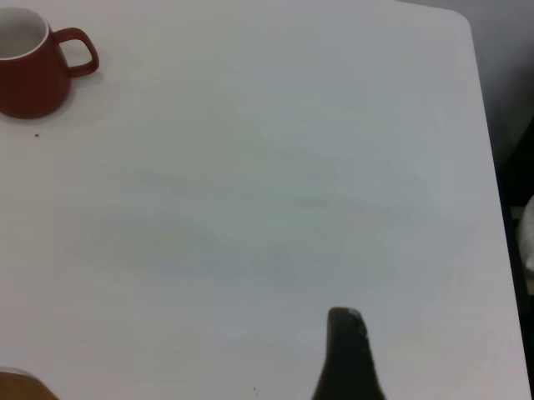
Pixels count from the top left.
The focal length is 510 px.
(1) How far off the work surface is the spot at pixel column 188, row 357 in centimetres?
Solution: around 0.0 centimeters
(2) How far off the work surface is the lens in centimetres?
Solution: around 45.3 centimeters
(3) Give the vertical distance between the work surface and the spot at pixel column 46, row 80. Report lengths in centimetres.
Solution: around 5.0 centimeters
